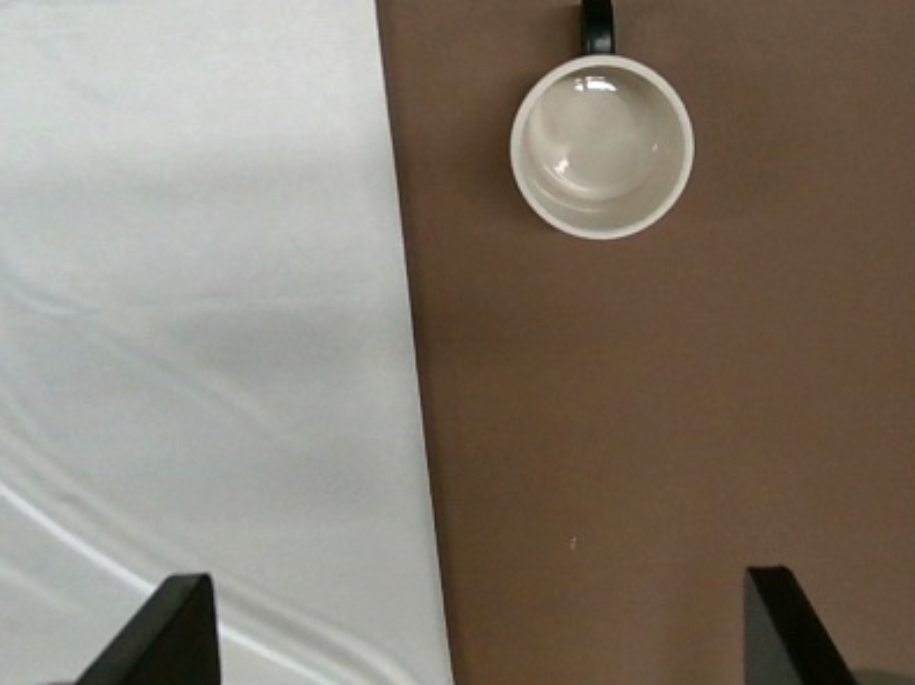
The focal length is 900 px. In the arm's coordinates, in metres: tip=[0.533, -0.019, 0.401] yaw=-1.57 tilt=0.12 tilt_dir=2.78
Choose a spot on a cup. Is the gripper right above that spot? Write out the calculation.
Cup: pixel (600, 135)
Spot straight below the gripper: (545, 203)
Error right in the image ≈ 0.033 m
Error up in the image ≈ 0.042 m
Image right, in the arm's axes = (cos(yaw), sin(yaw)) = (cos(-1.57), sin(-1.57)) = (0.001, -1.000)
Image up, in the arm's axes = (-sin(yaw), cos(yaw)) = (1.000, 0.001)
Move = error right × image right + error up × image up = 0.033 × (0.001, -1.000) + 0.042 × (1.000, 0.001) = (0.042, -0.033) m
New position = tip + move = (0.533, -0.019) + (0.042, -0.033) = (0.575, -0.052) m
Length of the move = √(0.042² + (-0.033)²) = 0.053 m
Lined up (within 0.02 m)? 0.053 ≥ 0.02, so no
